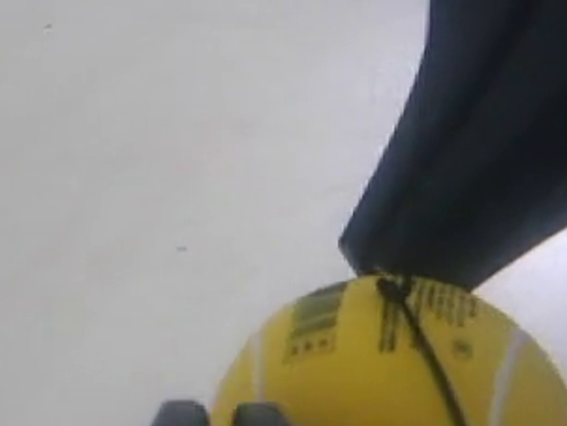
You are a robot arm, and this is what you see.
**Question:** Estimate the real-world distance between point (126, 107) and point (412, 74). Use mm. Leave out the unit.
**Answer:** 165

**Question:** How distant is point (98, 92) from point (8, 181) in mm? Leave out the unit.
**Answer:** 103

**Question:** How far into the scene is point (177, 421), counting from the camera in mm? Leave out the unit.
**Answer:** 106

**Question:** Does the camera see point (181, 349) at a greater distance than point (126, 107)?
**Answer:** No

**Question:** From the camera's viewpoint, is point (299, 413) closer in than point (8, 181)?
**Answer:** Yes

